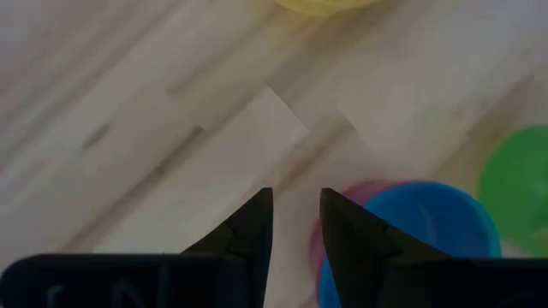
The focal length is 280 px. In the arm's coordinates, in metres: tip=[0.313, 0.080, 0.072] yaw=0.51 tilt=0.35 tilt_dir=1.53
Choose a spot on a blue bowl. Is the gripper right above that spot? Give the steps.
Blue bowl: at (428, 231)
Where the gripper would land: (268, 177)
Offset right in the image ≈ 0.121 m
Offset up in the image ≈ -0.044 m
Image right, in the arm's axes = (cos(yaw), sin(yaw)) = (cos(0.51), sin(0.51)) = (0.873, 0.488)
Image up, in the arm's axes = (-sin(yaw), cos(yaw)) = (-0.488, 0.873)
Move = offset right × image right + offset up × image up = 0.121 × (0.873, 0.488) + (-0.044) × (-0.488, 0.873) = (0.127, 0.021) m
Target = tip + move = (0.313, 0.080) + (0.127, 0.021) = (0.440, 0.101) m
Length of the move = √(0.127² + 0.021²) = 0.129 m
Lined up (within 0.02 m)? 0.129 ≥ 0.02, so no
